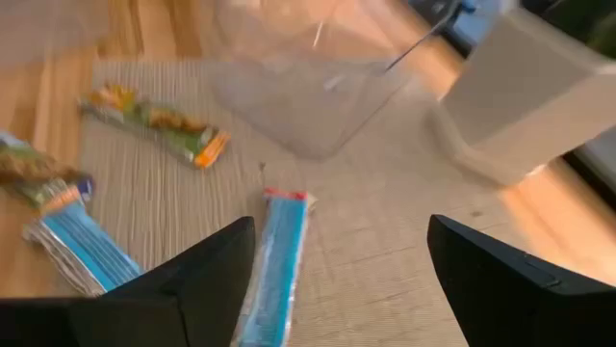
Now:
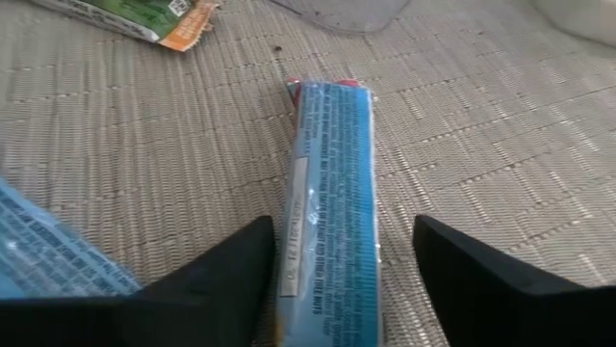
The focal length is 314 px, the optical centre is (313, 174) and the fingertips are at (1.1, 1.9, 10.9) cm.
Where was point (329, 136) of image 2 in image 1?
[278, 235]
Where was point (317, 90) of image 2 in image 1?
[278, 203]
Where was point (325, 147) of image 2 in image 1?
[275, 243]
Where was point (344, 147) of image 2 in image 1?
[285, 244]
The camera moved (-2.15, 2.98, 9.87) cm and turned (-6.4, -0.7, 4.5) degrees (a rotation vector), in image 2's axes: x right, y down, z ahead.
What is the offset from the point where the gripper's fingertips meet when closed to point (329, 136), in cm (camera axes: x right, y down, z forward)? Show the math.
In image 1: (278, 235)
Lens distortion: small
Corrected for the turn = (278, 235) rotated by (6.4, 0.7, -4.5) degrees = (286, 202)
Shift in y = 202 − 136 = 66 px
Pixels from centre = 202 − 174 = 28 px
Depth = (focal length × move down − pixels from centre × move ahead) ÷ shift = (314 × 2.98 − 28 × 9.87) ÷ 66 = (935.72 − 276.36) ÷ 66 = 659.36 ÷ 66 = 10.0 cm
Right of the camera = (x − centre x) × depth ÷ focal length = (329 − 313) × 10.0 ÷ 314 = 0.5 cm
Down from the camera = (y − centre y) × depth ÷ focal length = (136 − 174) × 10.0 ÷ 314 = -1.2 cm
From the fingertips = (right, down, depth) − fingertips = (0.5, -1.2, 10.0) − (1.1, 1.9, 10.9) = (-0.6, -3.1, -0.9) cm
Between the fingers? no
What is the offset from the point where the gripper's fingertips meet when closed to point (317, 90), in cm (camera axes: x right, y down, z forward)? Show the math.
In image 1: (278, 203)
Lens distortion: small
Corrected for the turn = (278, 203) rotated by (6.4, 0.7, -4.5) degrees = (283, 170)
Shift in y = 170 − 90 = 80 px
Pixels from centre = 170 − 174 = -4 px
Depth = (focal length × move down − pixels from centre × move ahead) ÷ shift = (314 × 2.98 − (-4) × 9.87) ÷ 80 = (935.72 − (-39.48)) ÷ 80 = 975.2 ÷ 80 = 12.2 cm
Right of the camera = (x − centre x) × depth ÷ focal length = (317 − 313) × 12.2 ÷ 314 = 0.2 cm
Down from the camera = (y − centre y) × depth ÷ focal length = (90 − 174) × 12.2 ÷ 314 = -3.3 cm
From the fingertips = (right, down, depth) − fingertips = (0.2, -3.3, 12.2) − (1.1, 1.9, 10.9) = (-0.9, -5.2, 1.3) cm
Between the fingers? no
